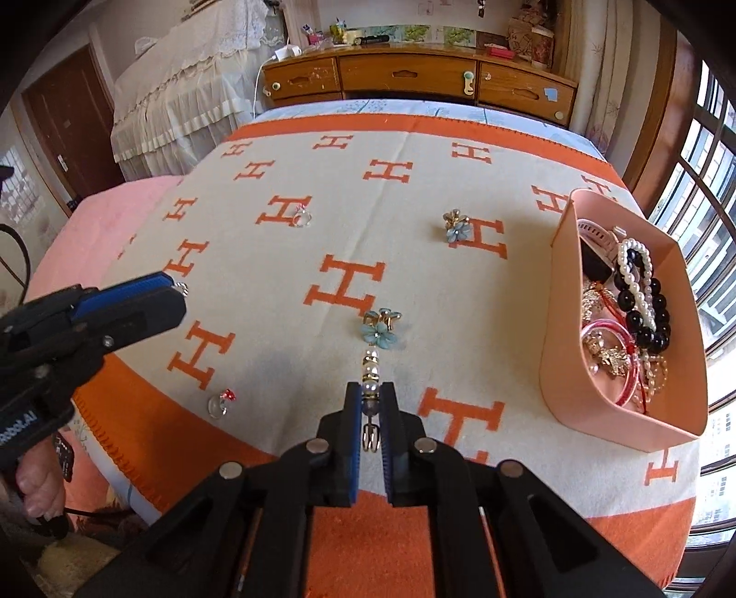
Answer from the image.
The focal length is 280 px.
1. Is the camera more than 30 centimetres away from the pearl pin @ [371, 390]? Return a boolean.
False
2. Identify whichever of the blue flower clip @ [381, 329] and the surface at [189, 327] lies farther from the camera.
The surface at [189, 327] is further.
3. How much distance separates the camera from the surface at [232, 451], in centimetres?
Roughly 13.8 centimetres.
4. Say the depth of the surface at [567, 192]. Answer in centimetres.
It's about 22.9 centimetres away.
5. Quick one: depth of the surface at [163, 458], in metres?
I'd estimate 0.134 metres.
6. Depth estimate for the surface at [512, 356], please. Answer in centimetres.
About 15.1 centimetres from the camera.
